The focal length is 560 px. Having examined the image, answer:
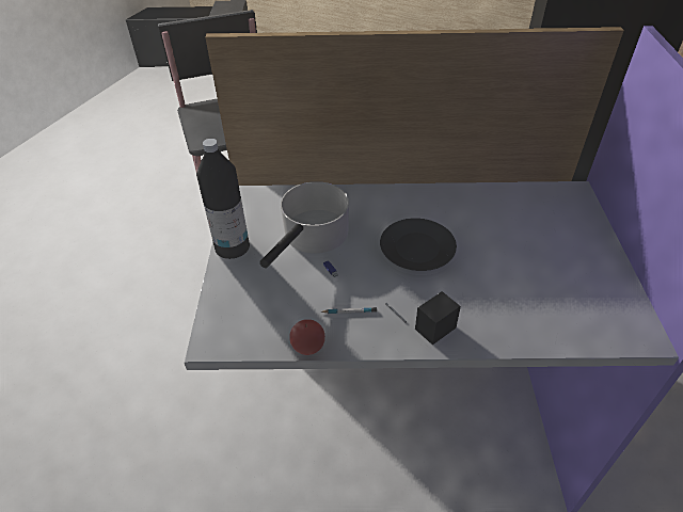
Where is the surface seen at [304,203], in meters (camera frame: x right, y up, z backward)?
(-0.098, 0.140, -1.473)

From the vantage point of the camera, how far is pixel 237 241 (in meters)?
1.347

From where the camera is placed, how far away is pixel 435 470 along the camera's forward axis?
6.082ft

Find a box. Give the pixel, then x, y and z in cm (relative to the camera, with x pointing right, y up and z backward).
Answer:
[437, 317], at (19.6, -12.6, -114.3)

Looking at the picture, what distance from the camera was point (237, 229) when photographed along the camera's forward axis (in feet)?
4.345

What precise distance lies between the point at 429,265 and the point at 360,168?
1.628 feet

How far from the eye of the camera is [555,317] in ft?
4.046

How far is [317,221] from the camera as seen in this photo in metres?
1.465

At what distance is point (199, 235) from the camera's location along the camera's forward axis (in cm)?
268.8

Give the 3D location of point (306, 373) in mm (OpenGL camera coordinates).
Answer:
(-133, -451, -2128)

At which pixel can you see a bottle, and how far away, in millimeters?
[222, 203], 1253 millimeters

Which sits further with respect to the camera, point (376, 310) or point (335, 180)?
point (335, 180)

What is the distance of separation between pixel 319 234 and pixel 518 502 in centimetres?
113.2

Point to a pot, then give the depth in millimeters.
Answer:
(312,210), 1496 millimeters

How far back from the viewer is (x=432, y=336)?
1167mm

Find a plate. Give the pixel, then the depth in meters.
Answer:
[417,244], 1.397 meters

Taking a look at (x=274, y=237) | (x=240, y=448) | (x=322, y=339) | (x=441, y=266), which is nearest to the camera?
(x=322, y=339)

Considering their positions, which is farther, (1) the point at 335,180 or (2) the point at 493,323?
(1) the point at 335,180

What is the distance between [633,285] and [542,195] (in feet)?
1.167

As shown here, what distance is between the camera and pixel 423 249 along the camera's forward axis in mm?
1386

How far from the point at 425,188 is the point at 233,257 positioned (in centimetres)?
57.2
